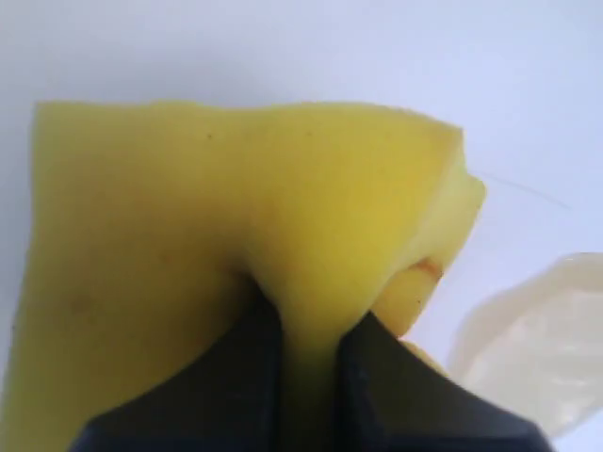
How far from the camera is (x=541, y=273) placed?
0.18m

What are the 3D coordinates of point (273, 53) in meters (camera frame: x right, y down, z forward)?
(-0.011, -0.062, 0.188)

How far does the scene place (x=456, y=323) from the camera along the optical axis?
0.18 meters

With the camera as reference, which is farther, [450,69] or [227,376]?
[450,69]

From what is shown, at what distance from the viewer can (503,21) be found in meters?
0.18

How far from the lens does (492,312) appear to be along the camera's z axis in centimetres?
17.8

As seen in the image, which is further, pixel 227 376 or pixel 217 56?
pixel 217 56

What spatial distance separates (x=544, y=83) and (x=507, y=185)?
0.140ft

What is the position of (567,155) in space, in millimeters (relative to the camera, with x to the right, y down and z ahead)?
(103, -20, 181)

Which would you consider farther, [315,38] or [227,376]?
[315,38]

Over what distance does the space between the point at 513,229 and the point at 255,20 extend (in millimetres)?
131

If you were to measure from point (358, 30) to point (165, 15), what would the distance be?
3.11 inches

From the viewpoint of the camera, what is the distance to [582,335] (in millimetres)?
176

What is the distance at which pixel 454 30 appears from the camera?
0.18 meters

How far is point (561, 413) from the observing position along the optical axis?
0.18 meters

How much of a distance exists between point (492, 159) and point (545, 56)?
45 millimetres

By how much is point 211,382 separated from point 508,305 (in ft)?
0.47

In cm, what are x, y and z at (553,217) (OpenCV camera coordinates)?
(9.7, 0.4, 17.9)

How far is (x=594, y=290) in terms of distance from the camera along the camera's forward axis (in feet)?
0.58

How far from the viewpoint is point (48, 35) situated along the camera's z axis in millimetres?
194

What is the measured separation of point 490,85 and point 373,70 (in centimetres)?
4.6
